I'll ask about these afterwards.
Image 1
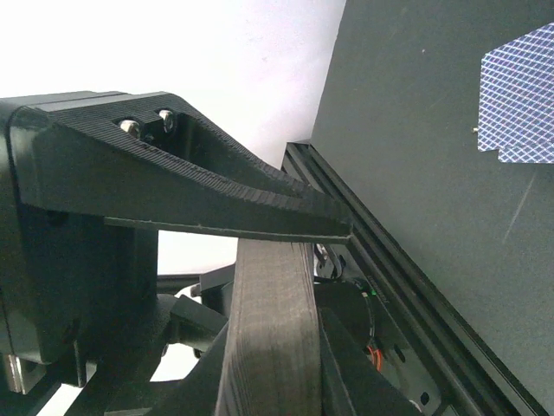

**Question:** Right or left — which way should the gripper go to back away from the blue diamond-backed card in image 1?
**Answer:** left

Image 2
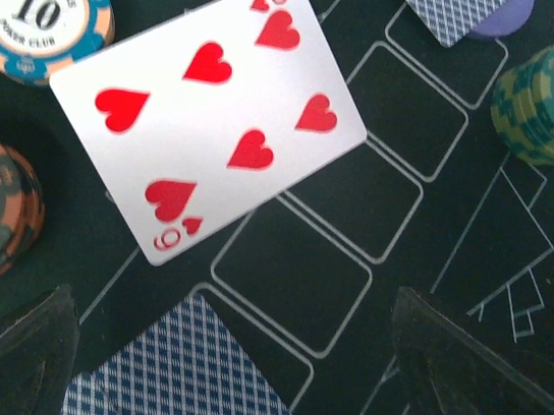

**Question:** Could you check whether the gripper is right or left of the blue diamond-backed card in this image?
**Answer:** right

